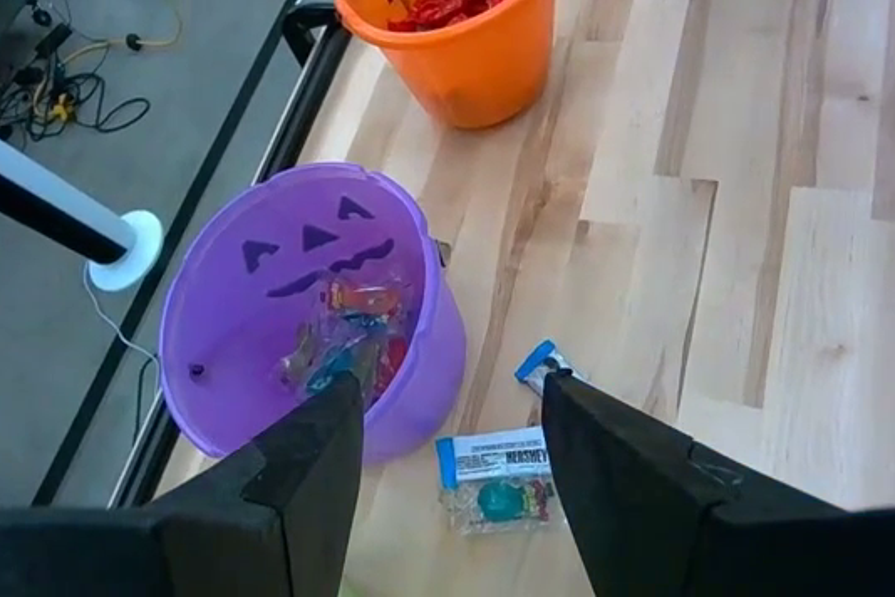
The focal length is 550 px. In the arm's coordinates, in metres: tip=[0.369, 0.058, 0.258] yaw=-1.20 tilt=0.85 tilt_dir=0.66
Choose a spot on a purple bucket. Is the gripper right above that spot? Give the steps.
Purple bucket: at (304, 312)
Spot straight below the gripper: (559, 510)
Offset right in the image ≈ -0.174 m
Offset up in the image ≈ 0.148 m
Image right, in the arm's axes = (cos(yaw), sin(yaw)) = (cos(-1.20), sin(-1.20)) = (0.362, -0.932)
Image up, in the arm's axes = (-sin(yaw), cos(yaw)) = (0.932, 0.362)
Move = offset right * image right + offset up * image up = -0.174 * (0.362, -0.932) + 0.148 * (0.932, 0.362) = (0.075, 0.216) m
Goal = tip + move = (0.369, 0.058) + (0.075, 0.216) = (0.444, 0.274) m
Distance to move = sqrt(0.075^2 + 0.216^2) = 0.229 m
Lined up (within 0.02 m)? 0.229 >= 0.02, so no
